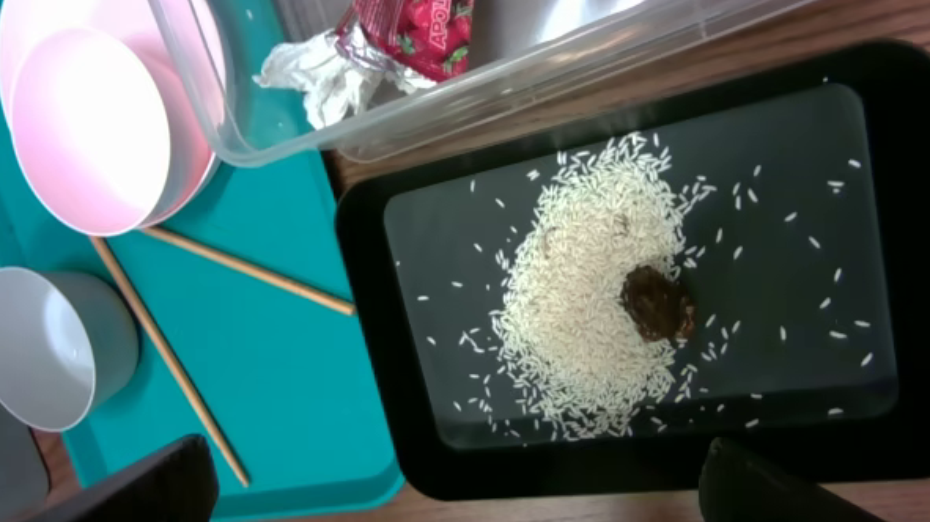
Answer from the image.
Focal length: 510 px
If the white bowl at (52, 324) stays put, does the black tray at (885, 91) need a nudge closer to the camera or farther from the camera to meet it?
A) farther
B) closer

A

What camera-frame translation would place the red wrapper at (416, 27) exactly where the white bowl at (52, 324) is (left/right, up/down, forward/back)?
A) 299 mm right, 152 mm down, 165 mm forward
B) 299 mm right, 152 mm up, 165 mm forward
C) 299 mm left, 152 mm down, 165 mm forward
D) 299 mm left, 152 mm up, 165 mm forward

C

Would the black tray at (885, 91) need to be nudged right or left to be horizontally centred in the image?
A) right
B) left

B

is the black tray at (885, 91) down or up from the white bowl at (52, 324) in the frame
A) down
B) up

B

